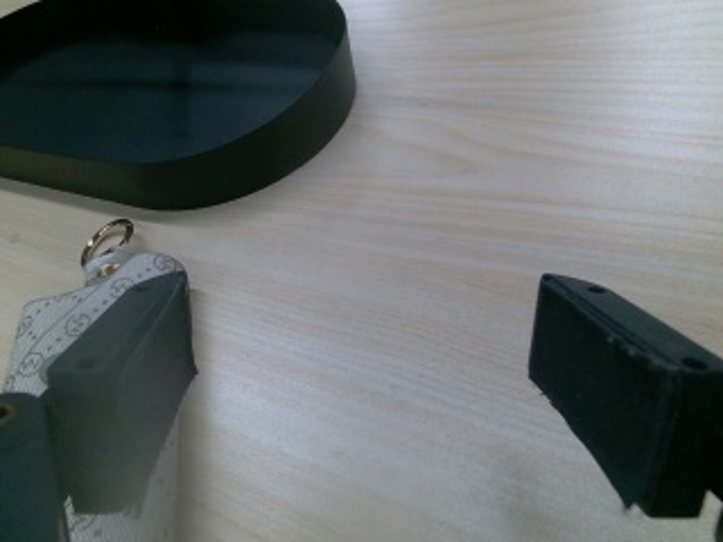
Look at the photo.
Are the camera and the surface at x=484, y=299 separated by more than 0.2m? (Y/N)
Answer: N
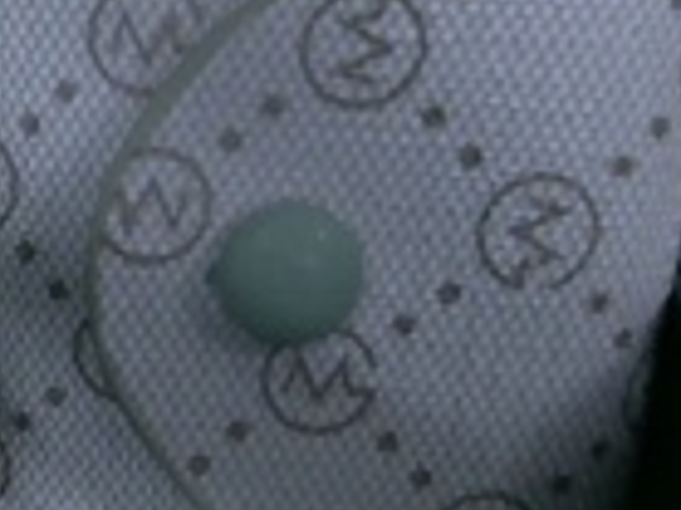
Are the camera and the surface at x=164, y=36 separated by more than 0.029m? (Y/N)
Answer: Y
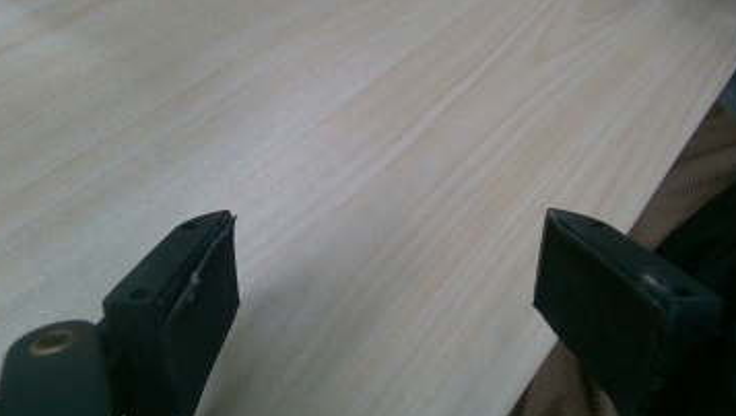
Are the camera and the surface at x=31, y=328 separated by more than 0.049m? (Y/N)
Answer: Y
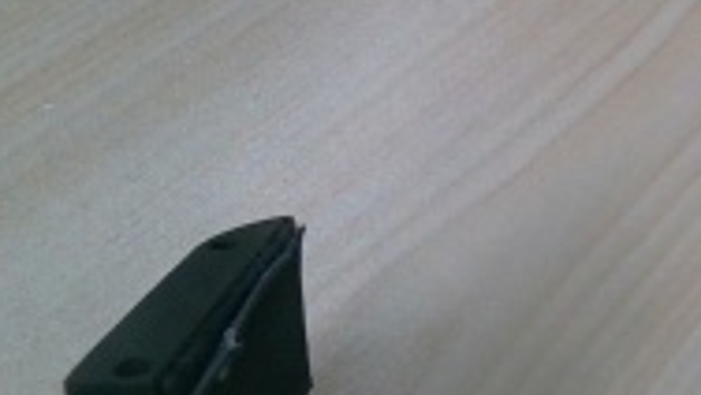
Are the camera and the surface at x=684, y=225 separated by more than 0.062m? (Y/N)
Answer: Y
